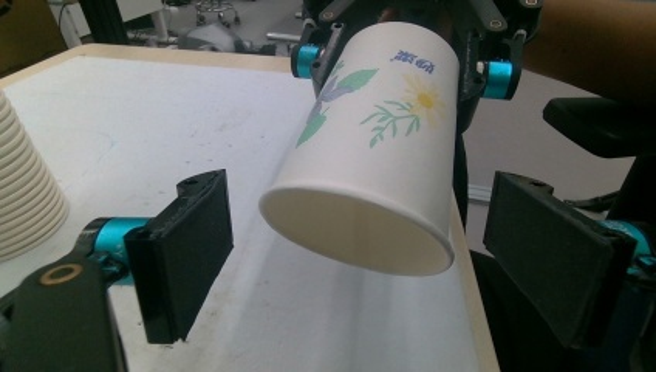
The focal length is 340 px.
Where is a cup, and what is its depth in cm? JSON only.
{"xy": [372, 146], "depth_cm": 9.7}
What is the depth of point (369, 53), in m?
0.12
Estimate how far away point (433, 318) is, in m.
0.19
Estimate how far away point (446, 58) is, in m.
0.13
